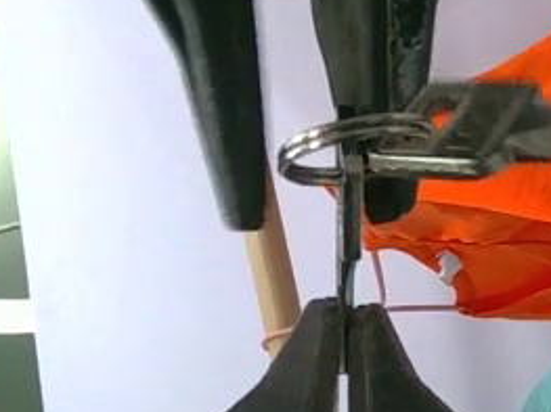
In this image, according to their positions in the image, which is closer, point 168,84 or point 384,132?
point 384,132

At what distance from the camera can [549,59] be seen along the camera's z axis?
344mm

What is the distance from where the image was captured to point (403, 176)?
4.67 inches

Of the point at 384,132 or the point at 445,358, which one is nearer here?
the point at 384,132

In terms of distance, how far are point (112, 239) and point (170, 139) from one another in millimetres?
120

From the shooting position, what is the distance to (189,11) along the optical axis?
4.49 inches

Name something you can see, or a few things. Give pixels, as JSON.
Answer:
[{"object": "small steel split ring", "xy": [319, 141]}, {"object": "thin metal blade", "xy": [346, 239]}]

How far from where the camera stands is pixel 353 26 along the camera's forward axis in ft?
0.416

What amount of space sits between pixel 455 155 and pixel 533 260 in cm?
45.6

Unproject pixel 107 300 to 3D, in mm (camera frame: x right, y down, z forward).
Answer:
(-166, 95, 928)

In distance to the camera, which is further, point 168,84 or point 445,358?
point 168,84

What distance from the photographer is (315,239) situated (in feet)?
2.610

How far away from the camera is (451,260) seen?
0.540 m

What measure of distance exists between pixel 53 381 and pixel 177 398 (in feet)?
0.485

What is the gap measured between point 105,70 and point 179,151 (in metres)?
0.122

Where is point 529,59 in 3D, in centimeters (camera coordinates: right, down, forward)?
(10.2, -5.9, 35.1)

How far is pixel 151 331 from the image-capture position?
0.905 m

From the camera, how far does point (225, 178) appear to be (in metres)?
0.116
